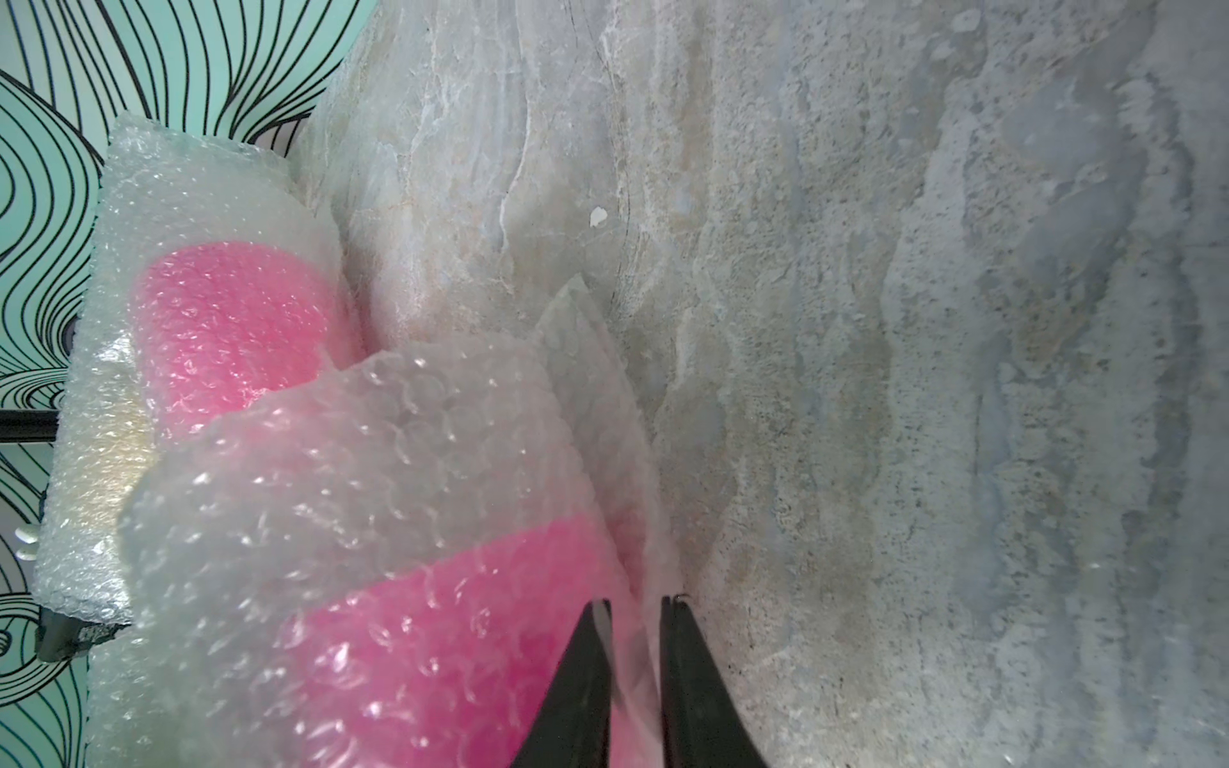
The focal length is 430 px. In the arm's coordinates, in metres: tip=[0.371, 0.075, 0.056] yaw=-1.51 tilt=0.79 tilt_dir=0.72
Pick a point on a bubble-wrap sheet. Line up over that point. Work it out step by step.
Bubble-wrap sheet: at (189, 190)
Spot straight below the gripper: (711, 570)
Gap right in the picture ≈ -0.262 m
Gap up in the picture ≈ 0.161 m
Picture right, in the arm's axes = (cos(yaw), sin(yaw)) = (cos(-1.51), sin(-1.51)) = (0.061, -0.998)
Picture up, in the arm's axes = (-sin(yaw), cos(yaw)) = (0.998, 0.061)
Move = gap right · picture right + gap up · picture up = -0.262 · (0.061, -0.998) + 0.161 · (0.998, 0.061) = (0.145, 0.271) m
Target = tip + move = (0.371, 0.075) + (0.145, 0.271) = (0.516, 0.346) m
Length of the move = √(0.145² + 0.271²) = 0.307 m
Lined up to begin with (within 0.02 m)? 0.307 ≥ 0.02, so no
